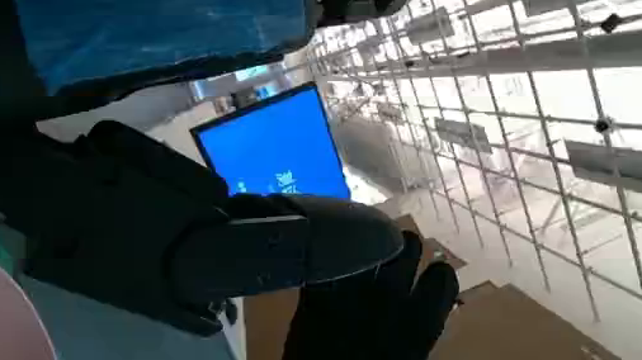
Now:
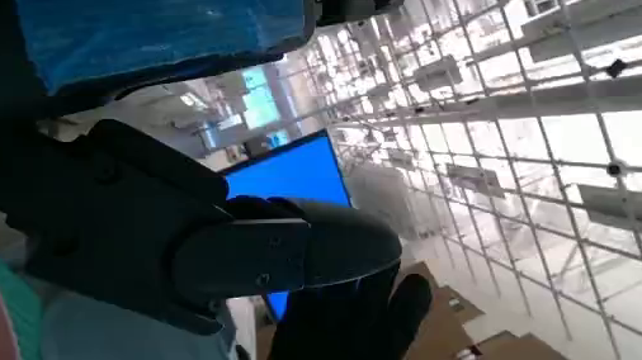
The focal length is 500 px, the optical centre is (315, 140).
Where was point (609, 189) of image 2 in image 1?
[595, 145]
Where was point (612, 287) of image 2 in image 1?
[592, 240]
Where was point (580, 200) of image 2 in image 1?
[566, 156]
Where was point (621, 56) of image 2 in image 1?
[616, 11]
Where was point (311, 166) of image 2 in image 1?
[300, 121]
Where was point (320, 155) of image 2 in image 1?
[309, 108]
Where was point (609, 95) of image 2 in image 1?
[602, 51]
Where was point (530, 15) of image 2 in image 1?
out of view
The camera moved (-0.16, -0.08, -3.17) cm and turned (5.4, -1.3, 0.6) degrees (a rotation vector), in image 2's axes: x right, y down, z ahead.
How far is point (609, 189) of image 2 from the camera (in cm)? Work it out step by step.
Same point in image 1: (595, 145)
Lens distortion: small
Without the rotation = (595, 145) rotated by (-5.4, 1.3, -0.6) degrees = (612, 190)
Shift in x = 612 - 609 = 3 px, too small to triangulate
Estimated depth ≈ 326.7 cm
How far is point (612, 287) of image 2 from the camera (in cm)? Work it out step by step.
Same point in image 1: (592, 240)
Lens distortion: small
Without the rotation = (592, 240) rotated by (-5.4, 1.3, -0.6) degrees = (615, 289)
Shift in x = 615 - 612 = 3 px, too small to triangulate
Estimated depth ≈ 352.2 cm
